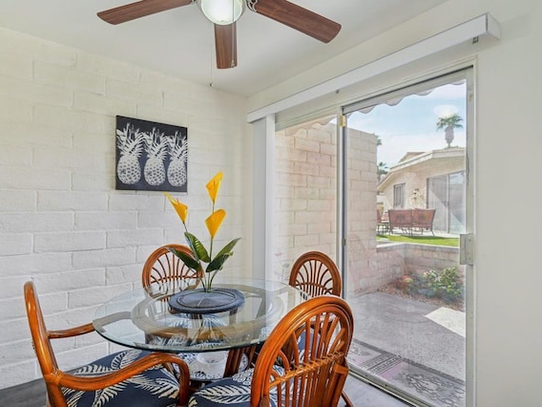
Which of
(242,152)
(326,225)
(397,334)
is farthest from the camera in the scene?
(242,152)

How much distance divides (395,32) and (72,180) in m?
2.50

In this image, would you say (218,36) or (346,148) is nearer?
(218,36)

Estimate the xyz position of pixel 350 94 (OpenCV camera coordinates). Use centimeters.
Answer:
(59, -82, 235)

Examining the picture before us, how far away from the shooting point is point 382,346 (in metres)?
2.25

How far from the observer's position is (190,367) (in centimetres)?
179

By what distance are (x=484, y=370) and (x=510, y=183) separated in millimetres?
965

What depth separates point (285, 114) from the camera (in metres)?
2.97

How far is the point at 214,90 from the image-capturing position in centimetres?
311

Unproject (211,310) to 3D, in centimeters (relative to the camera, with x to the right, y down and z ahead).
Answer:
(-28, 51, 148)

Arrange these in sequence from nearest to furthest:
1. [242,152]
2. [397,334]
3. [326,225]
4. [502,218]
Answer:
[502,218] < [397,334] < [326,225] < [242,152]

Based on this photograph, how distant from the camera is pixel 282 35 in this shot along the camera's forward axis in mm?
2127

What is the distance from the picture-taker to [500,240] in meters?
1.60

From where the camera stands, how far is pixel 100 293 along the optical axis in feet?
7.99

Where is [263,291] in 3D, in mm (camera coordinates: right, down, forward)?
(-45, 539, 1913)

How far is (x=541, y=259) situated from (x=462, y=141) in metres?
0.71

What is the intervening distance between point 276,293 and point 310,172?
1.34 meters

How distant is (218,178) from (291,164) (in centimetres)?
168

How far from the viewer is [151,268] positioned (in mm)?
2182

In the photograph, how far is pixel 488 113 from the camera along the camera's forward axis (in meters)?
1.66

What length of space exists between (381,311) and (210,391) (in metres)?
1.43

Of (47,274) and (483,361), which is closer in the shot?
(483,361)

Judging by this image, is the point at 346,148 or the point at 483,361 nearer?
the point at 483,361
